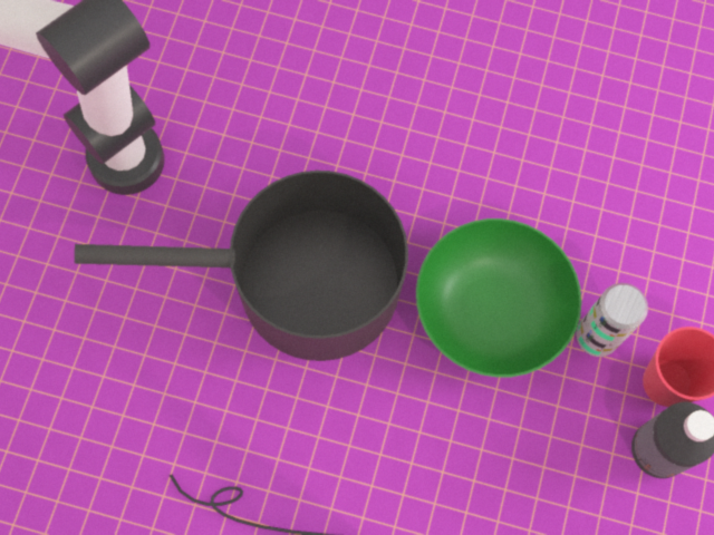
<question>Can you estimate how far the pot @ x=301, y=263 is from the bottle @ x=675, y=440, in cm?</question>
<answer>48</answer>
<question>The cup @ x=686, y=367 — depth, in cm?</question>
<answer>130</answer>
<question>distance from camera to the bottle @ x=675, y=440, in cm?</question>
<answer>116</answer>
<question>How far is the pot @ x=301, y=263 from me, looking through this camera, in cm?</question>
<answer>134</answer>
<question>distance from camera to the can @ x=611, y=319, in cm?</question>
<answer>119</answer>
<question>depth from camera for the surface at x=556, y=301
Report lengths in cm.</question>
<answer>131</answer>
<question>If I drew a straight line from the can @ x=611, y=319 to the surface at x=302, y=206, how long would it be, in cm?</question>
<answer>40</answer>
